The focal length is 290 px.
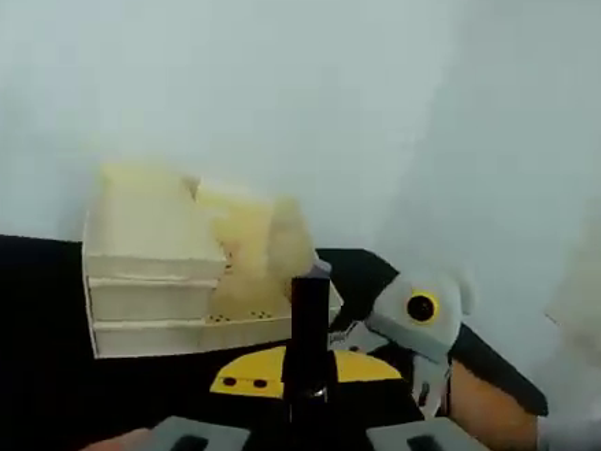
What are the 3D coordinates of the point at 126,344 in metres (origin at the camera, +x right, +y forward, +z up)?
(-0.187, 0.252, -0.129)

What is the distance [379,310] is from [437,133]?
644 mm

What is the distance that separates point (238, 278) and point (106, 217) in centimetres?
19.3

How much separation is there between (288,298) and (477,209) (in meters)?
0.51

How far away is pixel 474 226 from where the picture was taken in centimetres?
62.0

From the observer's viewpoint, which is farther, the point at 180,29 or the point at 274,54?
the point at 274,54

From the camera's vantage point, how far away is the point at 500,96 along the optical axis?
0.55 m

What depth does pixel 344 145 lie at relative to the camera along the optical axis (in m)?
0.59

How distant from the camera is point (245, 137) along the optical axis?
46.8 centimetres

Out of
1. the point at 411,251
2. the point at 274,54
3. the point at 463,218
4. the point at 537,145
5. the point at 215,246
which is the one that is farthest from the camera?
the point at 411,251

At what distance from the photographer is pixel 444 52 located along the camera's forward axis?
0.60m

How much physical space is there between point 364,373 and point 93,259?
21.7 cm

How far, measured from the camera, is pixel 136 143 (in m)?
0.37

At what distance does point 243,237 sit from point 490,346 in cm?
62.8

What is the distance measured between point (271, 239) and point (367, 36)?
43.5 centimetres

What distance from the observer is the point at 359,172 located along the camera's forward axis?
2.165 ft

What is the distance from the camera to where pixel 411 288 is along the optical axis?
0.660ft

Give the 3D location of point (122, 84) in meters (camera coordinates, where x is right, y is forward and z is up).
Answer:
(-0.249, 0.313, 0.194)

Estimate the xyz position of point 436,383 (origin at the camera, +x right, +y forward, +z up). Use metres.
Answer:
(0.104, 0.183, -0.123)

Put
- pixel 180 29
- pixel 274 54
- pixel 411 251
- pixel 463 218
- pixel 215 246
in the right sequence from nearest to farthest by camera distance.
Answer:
pixel 215 246 < pixel 180 29 < pixel 274 54 < pixel 463 218 < pixel 411 251

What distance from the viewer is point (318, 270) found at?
0.40 metres

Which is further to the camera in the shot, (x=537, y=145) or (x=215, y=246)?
(x=537, y=145)

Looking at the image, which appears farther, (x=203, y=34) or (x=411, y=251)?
(x=411, y=251)
